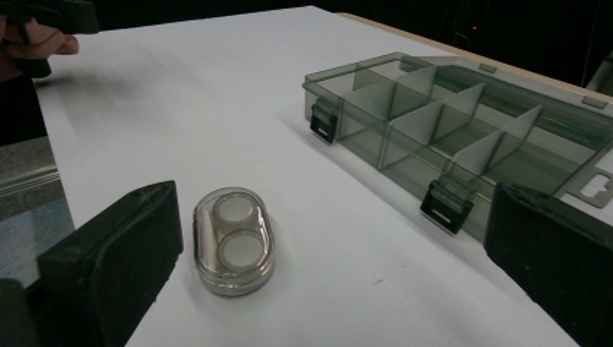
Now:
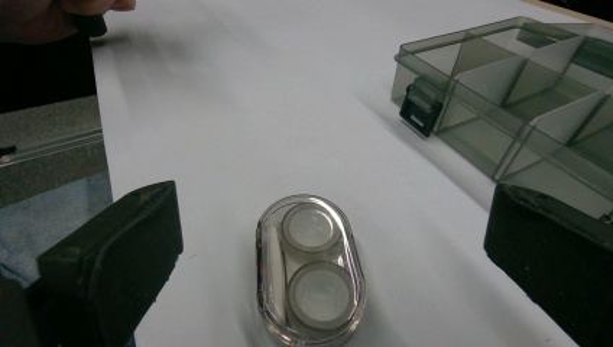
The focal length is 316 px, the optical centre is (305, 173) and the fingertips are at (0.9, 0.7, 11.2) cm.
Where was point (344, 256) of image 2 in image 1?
[258, 224]
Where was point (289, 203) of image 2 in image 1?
[219, 194]
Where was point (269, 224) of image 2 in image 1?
[203, 210]
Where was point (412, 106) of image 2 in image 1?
[318, 121]
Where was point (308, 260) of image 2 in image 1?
[232, 229]
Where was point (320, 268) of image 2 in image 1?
[241, 234]
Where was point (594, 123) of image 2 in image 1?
[444, 125]
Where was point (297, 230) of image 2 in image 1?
[224, 211]
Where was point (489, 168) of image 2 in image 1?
[375, 162]
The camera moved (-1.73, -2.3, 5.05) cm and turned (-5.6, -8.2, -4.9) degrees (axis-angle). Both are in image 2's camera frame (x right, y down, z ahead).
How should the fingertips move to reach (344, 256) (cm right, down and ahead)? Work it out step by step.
Match in image 1: (258, 224)
Lens distortion: small
With the camera's turn undone = (258, 224) rotated by (5.6, 8.2, 4.9) degrees = (301, 190)
Parallax in y = 190 - 256 = -66 px
Pixels from centre = 190 - 173 = 17 px
Depth = (focal length * move down - pixels from centre * move ahead) / parallax = (316 * (-2.3) - 17 * 5.05) / (-66) = (-726.8 - 85.85) / (-66) = -812.65 / (-66) = 12.3 cm
Right of the camera = (x - centre x) * depth / focal length = (344 - 305) * 12.3 / 316 = 1.5 cm
Down from the camera = (y - centre y) * depth / focal length = (256 - 173) * 12.3 / 316 = 3.2 cm
From the fingertips = (right, down, depth) - fingertips = (1.5, 3.2, 12.3) - (0.9, 0.7, 11.2) = (0.6, 2.5, 1.1) cm
Between the fingers? no
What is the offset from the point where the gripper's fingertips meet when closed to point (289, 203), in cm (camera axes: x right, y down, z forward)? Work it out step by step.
Match in image 1: (219, 194)
Lens distortion: small
With the camera's turn undone = (219, 194) rotated by (5.6, 8.2, 4.9) degrees = (266, 158)
Parallax in y = 158 - 203 = -45 px
Pixels from centre = 158 - 173 = -15 px
Depth = (focal length * move down - pixels from centre * move ahead) / parallax = (316 * (-2.3) - (-15) * 5.05) / (-45) = (-726.8 - (-75.75)) / (-45) = -651.05 / (-45) = 14.5 cm
Right of the camera = (x - centre x) * depth / focal length = (289 - 305) * 14.5 / 316 = -0.7 cm
Down from the camera = (y - centre y) * depth / focal length = (203 - 173) * 14.5 / 316 = 1.4 cm
From the fingertips = (right, down, depth) - fingertips = (-0.7, 1.4, 14.5) - (0.9, 0.7, 11.2) = (-1.6, 0.7, 3.3) cm
Between the fingers? no
